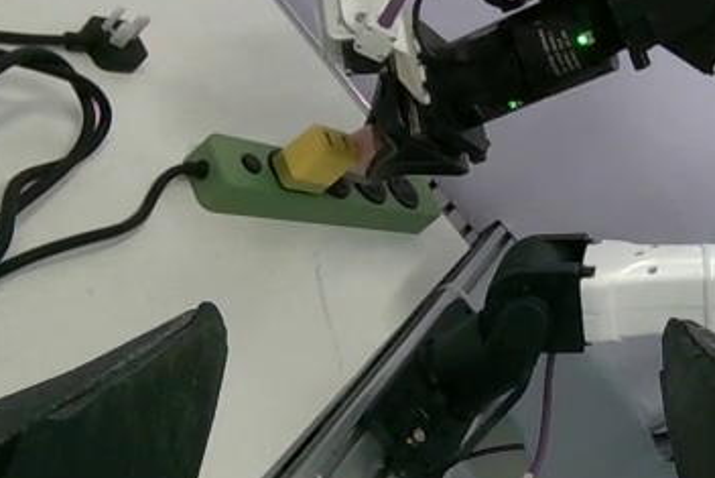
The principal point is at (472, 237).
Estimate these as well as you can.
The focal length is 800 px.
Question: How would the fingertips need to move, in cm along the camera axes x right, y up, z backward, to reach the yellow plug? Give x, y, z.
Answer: (-9.8, 7.3, -39.1)

